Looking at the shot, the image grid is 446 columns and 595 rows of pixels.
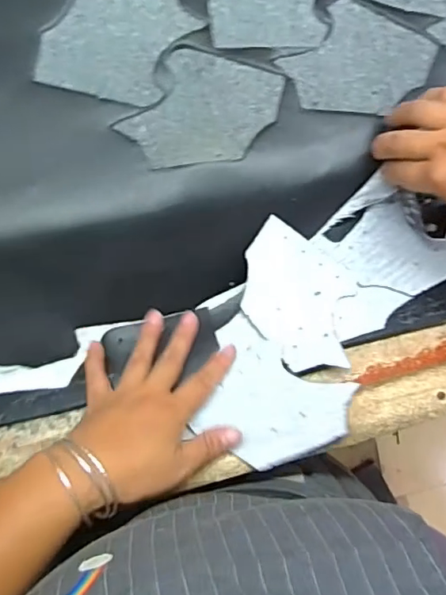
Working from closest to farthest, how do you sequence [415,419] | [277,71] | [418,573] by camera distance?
[418,573] → [415,419] → [277,71]

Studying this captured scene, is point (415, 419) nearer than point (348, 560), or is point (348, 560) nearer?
point (348, 560)

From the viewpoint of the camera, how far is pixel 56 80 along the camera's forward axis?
44.9cm

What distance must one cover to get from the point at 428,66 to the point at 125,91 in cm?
26.8

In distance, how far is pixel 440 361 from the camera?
464 mm

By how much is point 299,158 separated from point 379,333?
16.7 centimetres

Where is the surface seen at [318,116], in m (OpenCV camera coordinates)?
(0.084, -0.158, 0.465)

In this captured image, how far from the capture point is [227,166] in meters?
0.448

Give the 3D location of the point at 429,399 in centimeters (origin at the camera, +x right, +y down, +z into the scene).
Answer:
(17.2, 8.5, 42.5)

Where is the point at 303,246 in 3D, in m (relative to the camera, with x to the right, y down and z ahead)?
(0.071, -0.045, 0.466)

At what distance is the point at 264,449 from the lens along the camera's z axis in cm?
40.8

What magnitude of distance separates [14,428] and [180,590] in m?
0.271

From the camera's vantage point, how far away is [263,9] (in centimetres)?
46.5

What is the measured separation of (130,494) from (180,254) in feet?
0.655

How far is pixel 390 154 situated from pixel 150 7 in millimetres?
238

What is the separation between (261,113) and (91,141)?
0.145m

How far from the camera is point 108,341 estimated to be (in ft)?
1.512

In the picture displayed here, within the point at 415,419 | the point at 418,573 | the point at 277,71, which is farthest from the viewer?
the point at 277,71

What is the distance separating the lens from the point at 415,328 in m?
0.459

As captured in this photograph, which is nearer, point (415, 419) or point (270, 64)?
point (415, 419)

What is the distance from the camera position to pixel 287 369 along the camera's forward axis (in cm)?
43.8

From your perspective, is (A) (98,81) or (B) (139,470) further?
(A) (98,81)

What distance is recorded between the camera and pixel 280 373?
437mm
